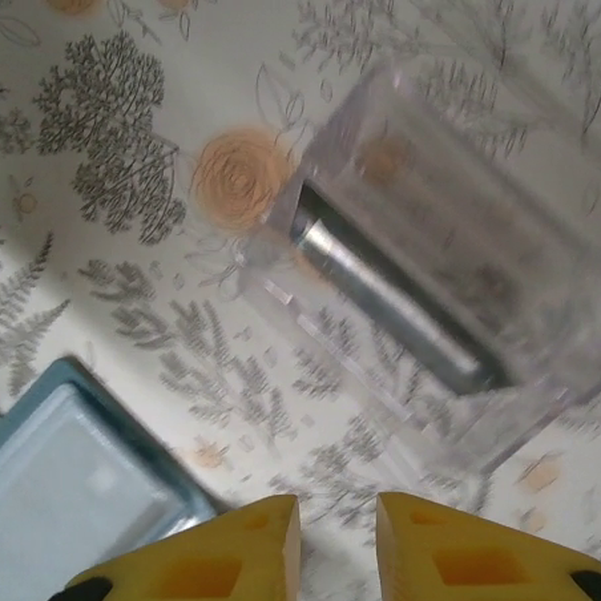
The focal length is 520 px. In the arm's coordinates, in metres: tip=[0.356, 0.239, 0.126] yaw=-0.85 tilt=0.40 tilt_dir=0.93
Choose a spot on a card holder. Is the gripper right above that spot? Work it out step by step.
Card holder: pixel (51, 493)
Where the gripper would land: (360, 397)
Gap right in the picture ≈ -0.126 m
Gap up in the picture ≈ -0.039 m
Picture right, in the arm's axes = (cos(yaw), sin(yaw)) = (cos(-0.85), sin(-0.85)) = (0.660, -0.751)
Picture up, in the arm's axes = (-sin(yaw), cos(yaw)) = (0.751, 0.660)
Move = gap right · picture right + gap up · picture up = -0.126 · (0.660, -0.751) + (-0.039) · (0.751, 0.660) = (-0.112, 0.069) m
Goal = tip + move = (0.356, 0.239) + (-0.112, 0.069) = (0.244, 0.308) m
Distance to move = √((-0.112)² + 0.069²) = 0.132 m
Lined up (within 0.02 m)? 0.132 ≥ 0.02, so no
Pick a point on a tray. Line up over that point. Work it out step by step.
Tray: pixel (462, 266)
Where the gripper would land: (360, 397)
Gap right in the picture ≈ 0.039 m
Gap up in the picture ≈ 0.050 m
Picture right, in the arm's axes = (cos(yaw), sin(yaw)) = (cos(-0.85), sin(-0.85)) = (0.660, -0.751)
Picture up, in the arm's axes = (-sin(yaw), cos(yaw)) = (0.751, 0.660)
Move = gap right · picture right + gap up · picture up = 0.039 · (0.660, -0.751) + 0.050 · (0.751, 0.660) = (0.063, 0.004) m
Goal = tip + move = (0.356, 0.239) + (0.063, 0.004) = (0.419, 0.243) m
Distance to move = √(0.063² + 0.004²) = 0.063 m
Lined up before the move (within 0.02 m)? 0.063 ≥ 0.02, so no
